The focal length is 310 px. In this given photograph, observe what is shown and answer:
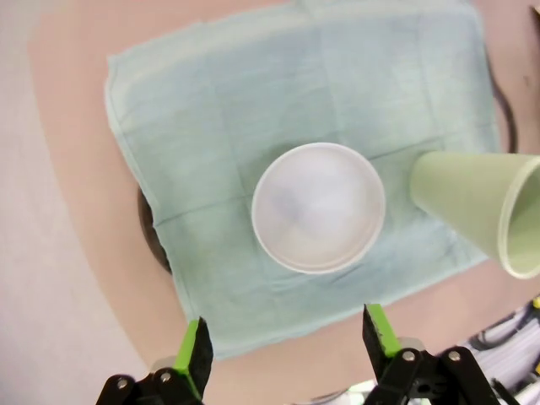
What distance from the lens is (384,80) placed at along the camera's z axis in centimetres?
27.8

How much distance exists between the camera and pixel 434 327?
388 mm

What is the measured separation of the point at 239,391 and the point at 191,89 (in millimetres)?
384

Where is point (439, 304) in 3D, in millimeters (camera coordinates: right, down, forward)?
(251, 137, 377)

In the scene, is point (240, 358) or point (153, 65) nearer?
point (153, 65)

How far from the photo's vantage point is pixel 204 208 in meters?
0.296

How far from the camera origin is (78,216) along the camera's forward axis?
0.279 meters

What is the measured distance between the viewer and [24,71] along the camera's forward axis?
0.228m

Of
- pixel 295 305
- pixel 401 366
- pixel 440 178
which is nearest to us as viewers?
pixel 401 366

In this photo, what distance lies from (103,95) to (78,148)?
0.192 ft

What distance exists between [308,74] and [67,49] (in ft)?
0.805

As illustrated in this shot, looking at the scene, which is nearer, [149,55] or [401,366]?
[401,366]

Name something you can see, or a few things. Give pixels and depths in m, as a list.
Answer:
- green mat [220, 110]: 0.272 m

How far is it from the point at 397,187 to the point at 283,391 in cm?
32.0

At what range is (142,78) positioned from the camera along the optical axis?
252 mm

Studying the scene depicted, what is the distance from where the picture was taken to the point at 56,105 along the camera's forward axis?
24.6 cm

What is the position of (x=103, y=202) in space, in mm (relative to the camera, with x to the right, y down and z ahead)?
(-164, -7, 281)

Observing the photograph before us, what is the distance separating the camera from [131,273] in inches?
11.97
